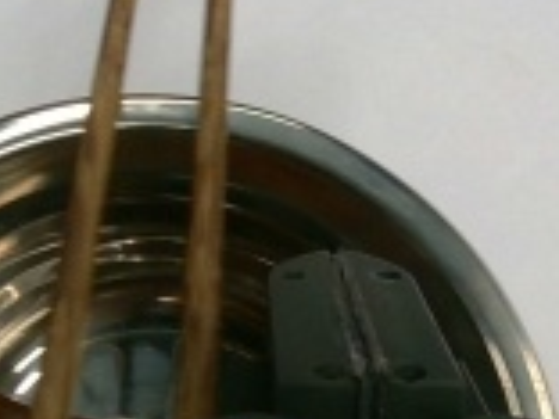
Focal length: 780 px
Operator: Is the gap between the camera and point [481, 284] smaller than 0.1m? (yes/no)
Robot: no
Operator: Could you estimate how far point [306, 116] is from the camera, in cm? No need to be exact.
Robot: Roughly 22cm.
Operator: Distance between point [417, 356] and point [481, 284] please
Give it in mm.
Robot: approx 63mm
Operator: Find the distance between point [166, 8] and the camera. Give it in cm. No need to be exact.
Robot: About 23cm.
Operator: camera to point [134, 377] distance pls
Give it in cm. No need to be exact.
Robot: It's 17cm away.
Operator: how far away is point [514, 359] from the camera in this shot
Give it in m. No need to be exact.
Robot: That's 0.14m.
